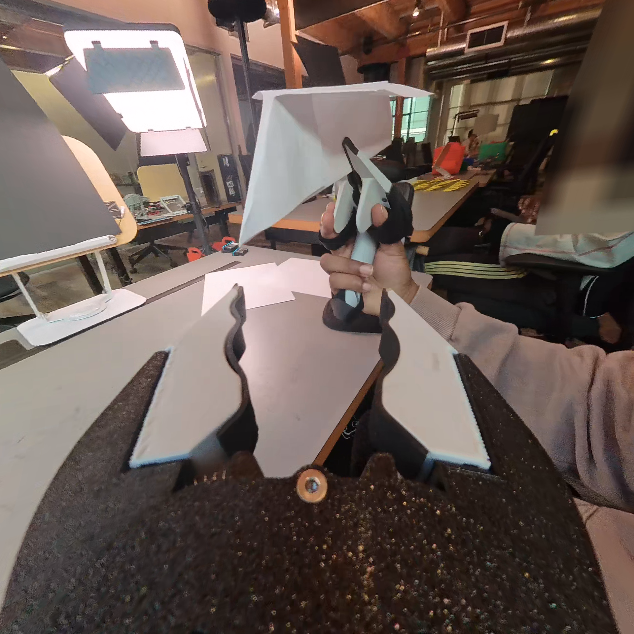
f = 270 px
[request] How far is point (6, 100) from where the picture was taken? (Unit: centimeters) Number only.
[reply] 52.8
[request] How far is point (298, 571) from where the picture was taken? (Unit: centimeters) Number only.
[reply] 4.2
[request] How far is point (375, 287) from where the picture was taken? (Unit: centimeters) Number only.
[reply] 32.0
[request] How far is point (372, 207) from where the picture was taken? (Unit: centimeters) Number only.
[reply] 27.2
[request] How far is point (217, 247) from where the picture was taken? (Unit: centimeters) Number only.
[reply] 234.2
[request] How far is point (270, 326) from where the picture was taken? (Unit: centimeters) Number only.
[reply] 54.8
